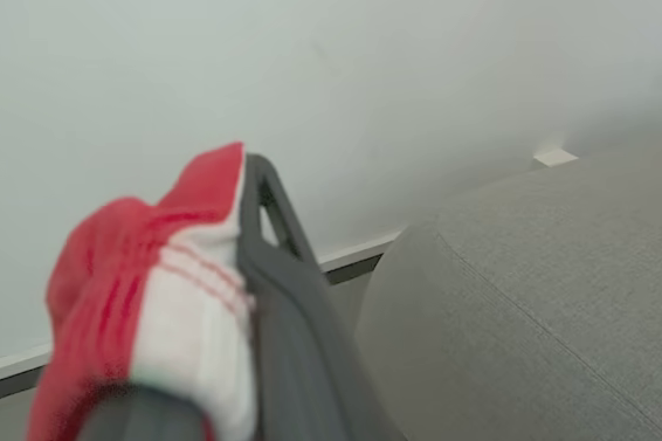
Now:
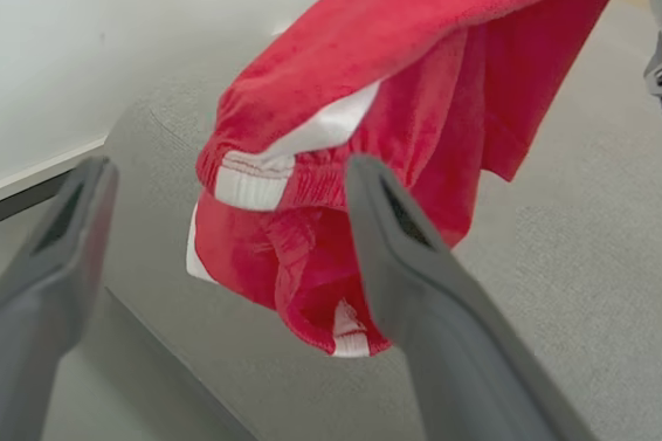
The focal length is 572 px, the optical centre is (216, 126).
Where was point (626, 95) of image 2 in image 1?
out of view
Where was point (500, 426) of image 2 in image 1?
on the gripper
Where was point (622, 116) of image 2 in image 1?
out of view
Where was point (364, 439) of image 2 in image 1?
out of view
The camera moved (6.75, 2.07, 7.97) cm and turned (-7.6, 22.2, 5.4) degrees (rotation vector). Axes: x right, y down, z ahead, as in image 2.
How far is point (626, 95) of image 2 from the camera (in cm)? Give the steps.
Same point in image 1: out of view, so can't triangulate
Depth ≈ 70.4 cm
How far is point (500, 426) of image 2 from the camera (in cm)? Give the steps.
Same point in image 1: it moves with the camera, so can't triangulate
Depth ≈ 6.0 cm
